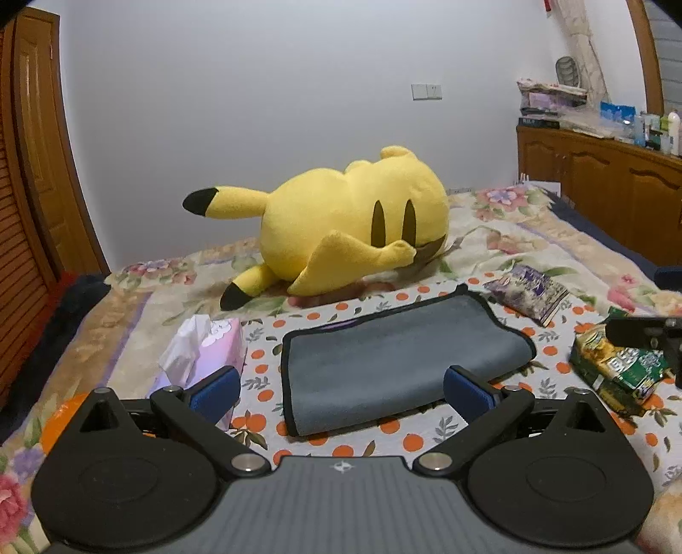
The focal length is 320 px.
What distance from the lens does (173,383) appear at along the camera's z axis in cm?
29.3

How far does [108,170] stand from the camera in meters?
1.29

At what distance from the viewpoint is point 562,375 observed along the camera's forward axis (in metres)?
0.31

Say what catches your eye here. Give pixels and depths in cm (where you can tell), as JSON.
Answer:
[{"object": "green snack pack", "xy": [618, 371]}, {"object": "purple snack bag", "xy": [529, 290], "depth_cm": 42.8}, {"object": "pink tissue box", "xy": [205, 354], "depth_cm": 35.7}, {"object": "big yellow plush", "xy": [350, 222], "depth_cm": 56.5}]

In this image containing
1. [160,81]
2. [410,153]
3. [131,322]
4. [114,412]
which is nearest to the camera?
[114,412]

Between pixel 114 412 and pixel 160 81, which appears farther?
pixel 160 81

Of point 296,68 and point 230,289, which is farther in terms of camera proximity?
point 296,68

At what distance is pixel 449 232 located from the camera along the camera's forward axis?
0.76 metres

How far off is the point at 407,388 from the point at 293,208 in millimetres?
376

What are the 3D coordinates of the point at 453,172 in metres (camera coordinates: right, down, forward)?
(0.625, -0.700, 1.641)

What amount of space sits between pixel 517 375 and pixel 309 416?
0.25m

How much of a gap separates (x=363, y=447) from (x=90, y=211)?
1958mm

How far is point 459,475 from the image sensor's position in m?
0.06

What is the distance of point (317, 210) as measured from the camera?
54.9 cm

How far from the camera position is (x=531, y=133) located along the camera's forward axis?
1.42m

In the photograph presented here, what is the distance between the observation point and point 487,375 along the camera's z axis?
0.33 meters

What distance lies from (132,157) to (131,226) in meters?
0.40

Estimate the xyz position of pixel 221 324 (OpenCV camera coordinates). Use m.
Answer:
(-0.168, 0.041, 0.412)
